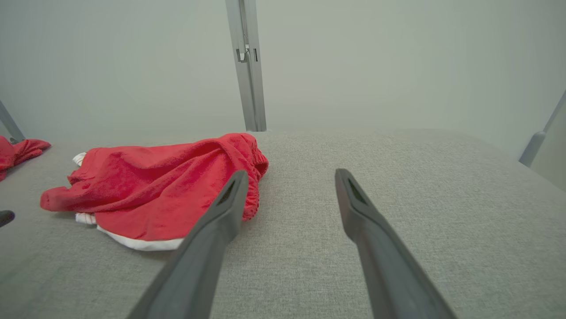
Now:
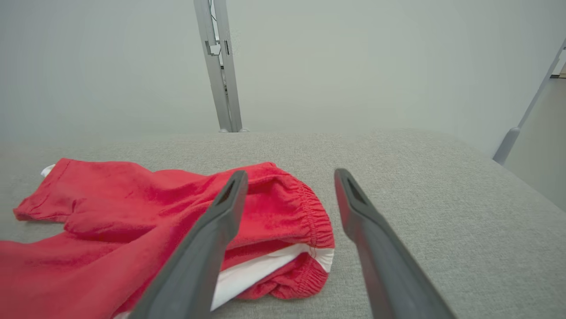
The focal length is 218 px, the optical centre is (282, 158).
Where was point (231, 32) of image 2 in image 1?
[260, 41]
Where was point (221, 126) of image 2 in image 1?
[247, 128]
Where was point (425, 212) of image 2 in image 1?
[446, 200]
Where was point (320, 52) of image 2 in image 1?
[343, 57]
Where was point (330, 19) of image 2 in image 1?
[353, 26]
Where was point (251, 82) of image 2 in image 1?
[277, 86]
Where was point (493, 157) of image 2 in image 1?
[519, 159]
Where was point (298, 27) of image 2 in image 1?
[322, 35]
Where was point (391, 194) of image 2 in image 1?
[414, 184]
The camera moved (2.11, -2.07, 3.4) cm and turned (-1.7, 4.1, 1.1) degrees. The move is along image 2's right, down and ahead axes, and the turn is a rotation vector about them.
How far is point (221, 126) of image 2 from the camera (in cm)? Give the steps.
Same point in image 1: (247, 128)
Lens distortion: small
Corrected for the turn = (247, 128) rotated by (1.7, -4.1, -1.1) degrees = (230, 122)
Shift in x = 230 - 221 = 9 px, too small to triangulate
Depth by eye ≈ 72.9 cm
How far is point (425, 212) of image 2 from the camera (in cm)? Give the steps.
Same point in image 1: (446, 200)
Lens distortion: small
Corrected for the turn = (446, 200) rotated by (1.7, -4.1, -1.1) degrees = (423, 189)
Shift in y = 189 - 212 = -23 px
Pixels from centre = 189 - 158 = 31 px
Depth = (focal length · move down - pixels from centre · move ahead) / shift = (218 · (-2.07) - 31 · 3.4) / (-23) = (-451.26 - 105.4) / (-23) = -556.66 / (-23) = 24.2 cm
